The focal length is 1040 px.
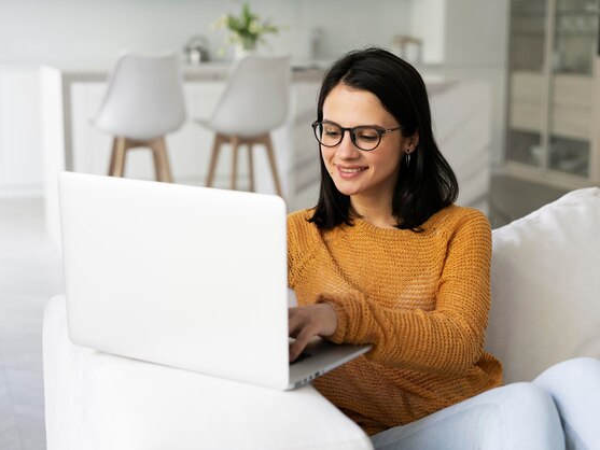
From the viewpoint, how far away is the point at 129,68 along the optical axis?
5.01 m

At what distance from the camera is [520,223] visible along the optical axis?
6.68 feet

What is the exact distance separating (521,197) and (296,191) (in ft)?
5.81

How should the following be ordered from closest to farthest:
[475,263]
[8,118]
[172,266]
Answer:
1. [172,266]
2. [475,263]
3. [8,118]

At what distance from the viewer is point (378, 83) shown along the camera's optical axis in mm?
1677

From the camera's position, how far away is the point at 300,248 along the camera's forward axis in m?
1.81

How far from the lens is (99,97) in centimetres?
675

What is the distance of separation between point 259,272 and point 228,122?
430cm

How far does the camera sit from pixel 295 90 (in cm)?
541

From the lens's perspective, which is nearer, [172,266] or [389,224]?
[172,266]

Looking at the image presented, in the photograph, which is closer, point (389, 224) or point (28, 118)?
point (389, 224)

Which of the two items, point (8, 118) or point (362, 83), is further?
point (8, 118)

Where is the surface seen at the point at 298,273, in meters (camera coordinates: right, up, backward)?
(0.00, -0.09, -1.81)

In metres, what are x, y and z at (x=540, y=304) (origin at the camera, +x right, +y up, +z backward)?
(0.45, -0.15, -1.92)

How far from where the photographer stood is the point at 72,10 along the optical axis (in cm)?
717

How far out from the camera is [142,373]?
1.38 meters

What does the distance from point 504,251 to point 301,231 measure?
398 millimetres

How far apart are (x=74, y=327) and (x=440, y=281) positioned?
59cm

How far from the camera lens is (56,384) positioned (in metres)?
1.66

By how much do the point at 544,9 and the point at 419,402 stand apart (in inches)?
235

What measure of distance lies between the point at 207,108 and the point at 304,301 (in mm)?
5410

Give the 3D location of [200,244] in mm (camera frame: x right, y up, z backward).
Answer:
(-123, -25, -1285)

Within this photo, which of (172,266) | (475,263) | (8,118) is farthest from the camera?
(8,118)
